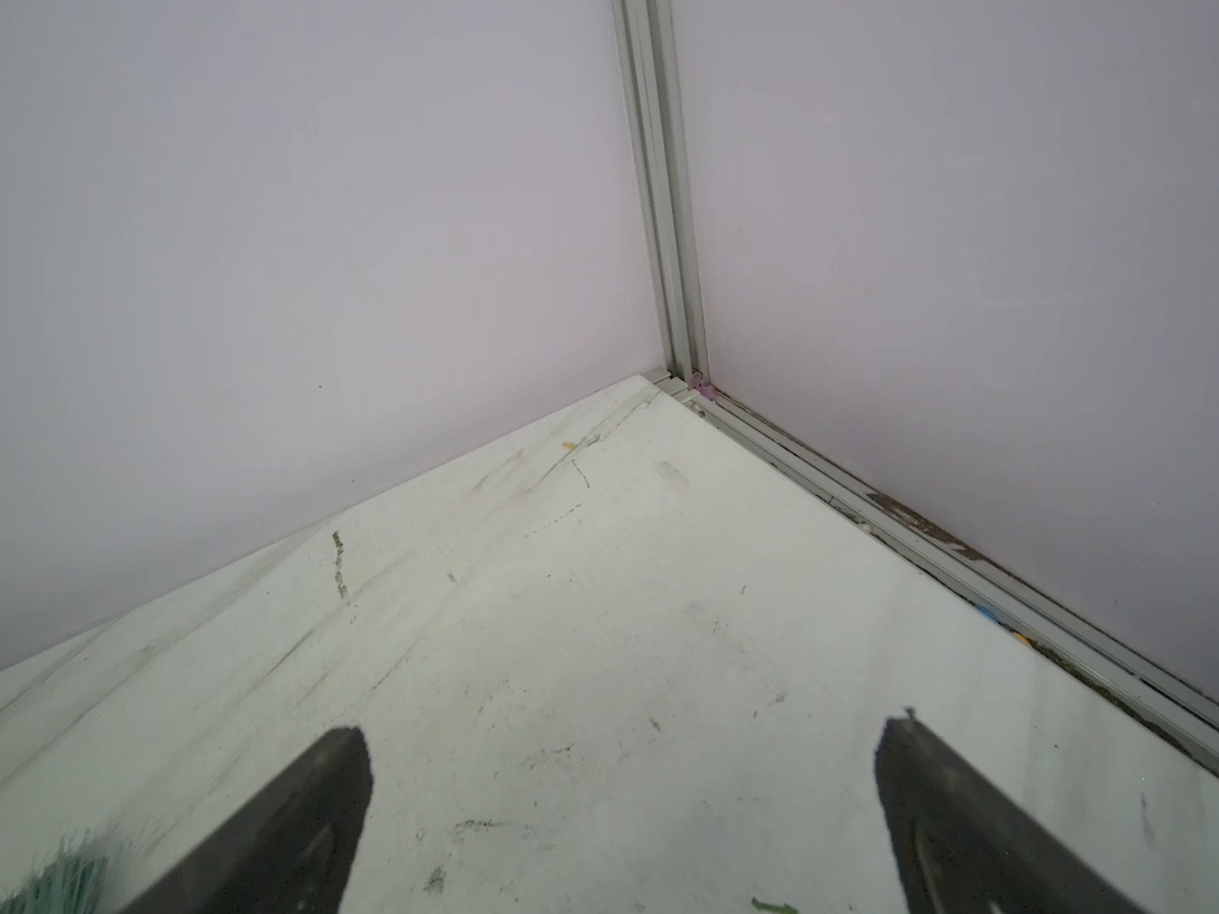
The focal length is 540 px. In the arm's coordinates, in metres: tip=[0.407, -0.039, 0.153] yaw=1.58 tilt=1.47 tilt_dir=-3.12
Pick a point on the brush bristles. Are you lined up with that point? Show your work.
Brush bristles: at (55, 892)
Where the gripper would land if it went straight down: below the picture
Offset right in the picture: about -0.258 m
Offset up in the picture: about 0.044 m
Picture right, in the arm's axes = (cos(yaw), sin(yaw)) = (cos(1.58), sin(1.58)) = (-0.009, 1.000)
Picture up, in the arm's axes = (-sin(yaw), cos(yaw)) = (-1.000, -0.009)
Move = offset right * picture right + offset up * picture up = -0.258 * (-0.009, 1.000) + 0.044 * (-1.000, -0.009) = (-0.042, -0.258) m
Target = tip + move = (0.407, -0.039) + (-0.042, -0.258) = (0.365, -0.297) m
Length of the move = sqrt((-0.042)^2 + (-0.258)^2) = 0.261 m
Lined up (within 0.02 m)? 0.261 >= 0.02, so no
